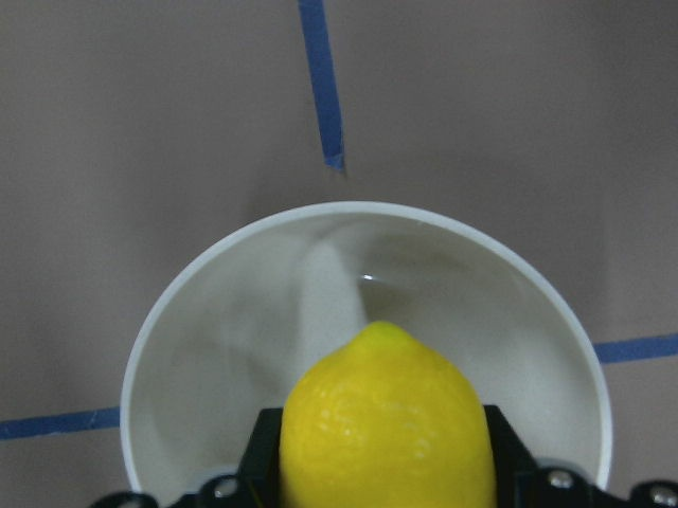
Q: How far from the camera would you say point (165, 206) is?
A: ~21.7 cm.
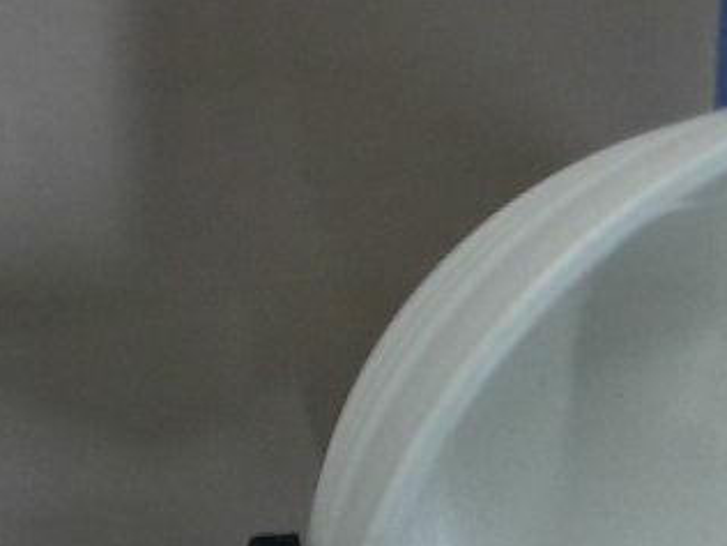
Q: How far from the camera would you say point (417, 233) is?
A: ~20.8 cm.
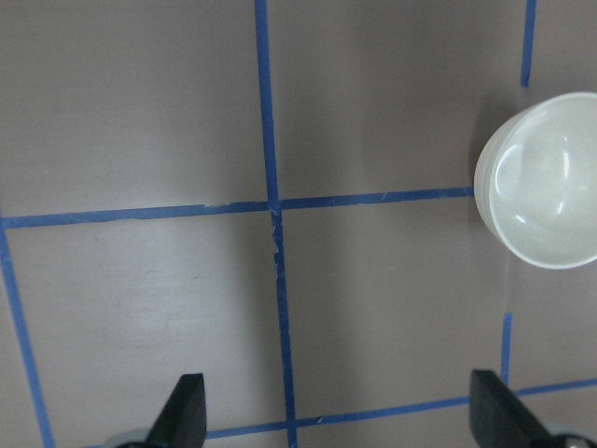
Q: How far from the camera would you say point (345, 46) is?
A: ~43.8 cm.
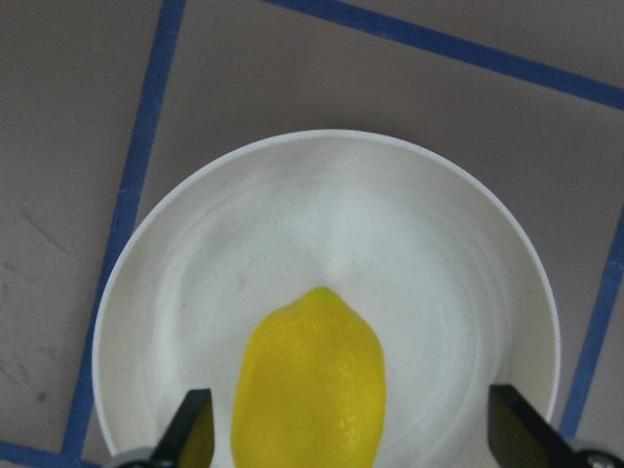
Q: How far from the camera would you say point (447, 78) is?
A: ~20.8 cm.
